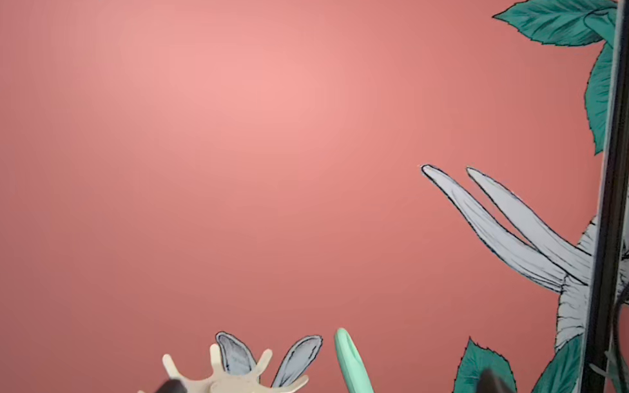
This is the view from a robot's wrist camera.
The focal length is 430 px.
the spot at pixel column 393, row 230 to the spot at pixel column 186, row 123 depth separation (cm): 13.8
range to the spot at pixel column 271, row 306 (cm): 67.0
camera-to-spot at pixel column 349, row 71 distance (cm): 67.5
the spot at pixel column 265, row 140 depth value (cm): 63.8
